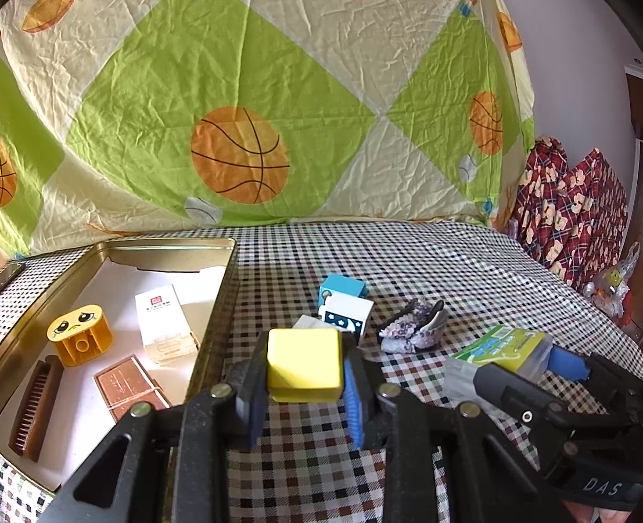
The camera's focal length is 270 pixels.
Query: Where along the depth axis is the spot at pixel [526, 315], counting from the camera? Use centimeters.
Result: 27.9 cm
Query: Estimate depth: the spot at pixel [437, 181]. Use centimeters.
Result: 51.3 cm
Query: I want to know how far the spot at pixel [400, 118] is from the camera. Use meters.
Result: 0.428 m
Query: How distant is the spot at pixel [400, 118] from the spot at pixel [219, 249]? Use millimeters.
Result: 387 mm
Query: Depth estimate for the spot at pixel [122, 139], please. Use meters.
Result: 0.293 m
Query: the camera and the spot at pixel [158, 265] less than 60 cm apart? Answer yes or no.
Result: Yes
